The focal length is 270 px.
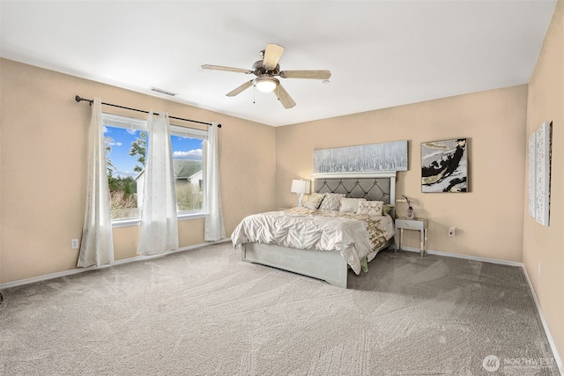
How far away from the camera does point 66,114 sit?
3.57 m

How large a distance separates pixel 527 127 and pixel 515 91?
0.59 meters

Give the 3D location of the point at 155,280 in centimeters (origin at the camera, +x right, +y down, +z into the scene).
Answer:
(-159, 116, 343)

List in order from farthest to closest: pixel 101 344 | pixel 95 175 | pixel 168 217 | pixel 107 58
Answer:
pixel 168 217, pixel 95 175, pixel 107 58, pixel 101 344

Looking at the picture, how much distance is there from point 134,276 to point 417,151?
4817mm

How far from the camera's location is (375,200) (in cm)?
511

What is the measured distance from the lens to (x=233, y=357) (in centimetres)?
193

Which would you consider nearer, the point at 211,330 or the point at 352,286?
the point at 211,330

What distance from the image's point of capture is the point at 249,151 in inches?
241

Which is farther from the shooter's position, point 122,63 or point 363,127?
point 363,127

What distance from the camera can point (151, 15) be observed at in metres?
2.34

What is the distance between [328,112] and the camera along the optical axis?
215 inches

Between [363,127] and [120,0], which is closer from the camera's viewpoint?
[120,0]

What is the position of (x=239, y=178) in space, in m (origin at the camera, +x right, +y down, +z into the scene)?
(-0.92, -0.21, 5.88)

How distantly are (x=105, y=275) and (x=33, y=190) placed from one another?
4.41ft

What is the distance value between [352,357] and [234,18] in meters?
2.86

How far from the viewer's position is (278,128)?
6773mm

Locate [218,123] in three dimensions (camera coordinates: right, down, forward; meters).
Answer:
(-1.26, -1.27, 5.37)

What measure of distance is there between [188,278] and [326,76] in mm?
2904

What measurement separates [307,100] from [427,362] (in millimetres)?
3965

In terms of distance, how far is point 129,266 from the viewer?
4.00 m

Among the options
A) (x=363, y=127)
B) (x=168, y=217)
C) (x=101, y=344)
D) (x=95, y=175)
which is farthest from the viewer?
(x=363, y=127)

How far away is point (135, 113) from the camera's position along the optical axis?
425cm
